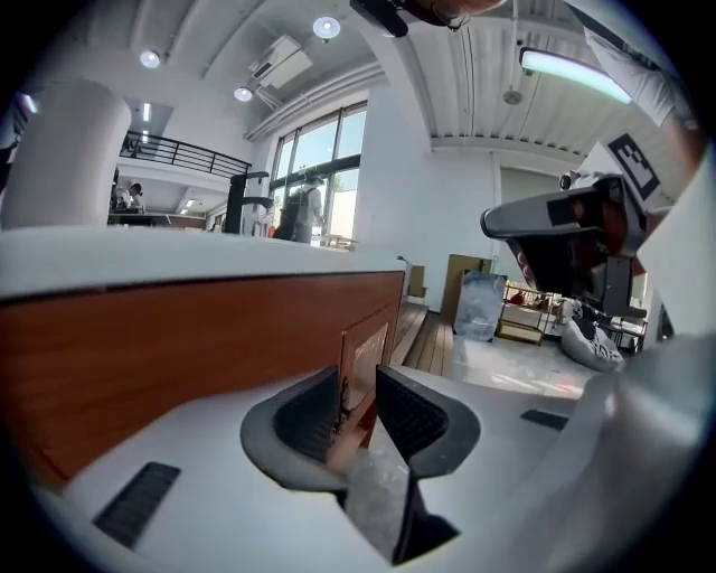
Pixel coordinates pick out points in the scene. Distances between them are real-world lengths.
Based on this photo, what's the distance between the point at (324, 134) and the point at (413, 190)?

~337.6 cm

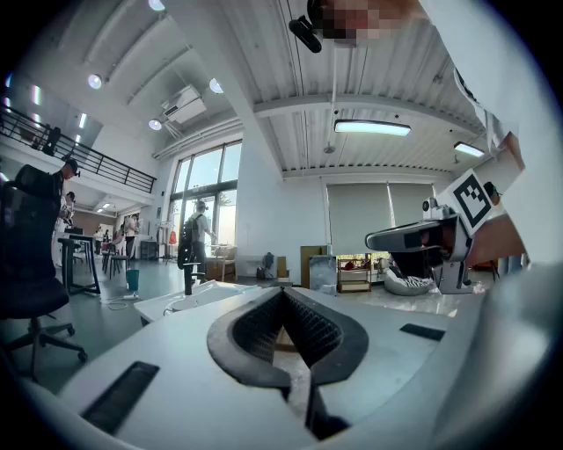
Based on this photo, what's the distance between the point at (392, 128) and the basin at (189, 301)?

~298.6 cm

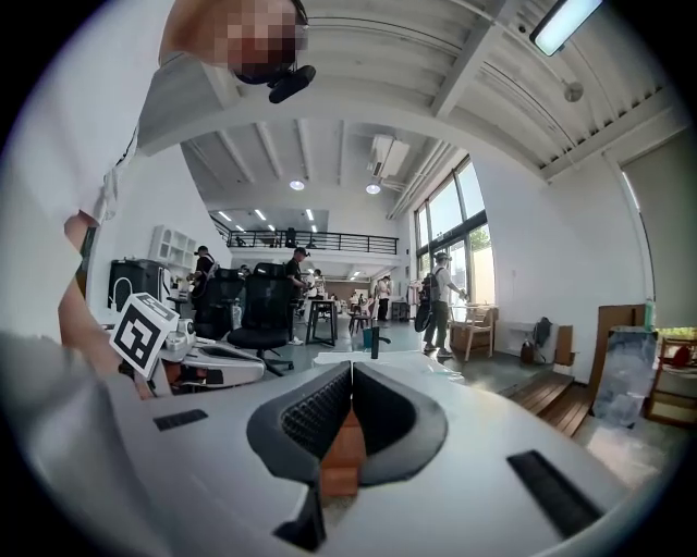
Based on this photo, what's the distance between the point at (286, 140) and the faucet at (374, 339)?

~750.5 cm

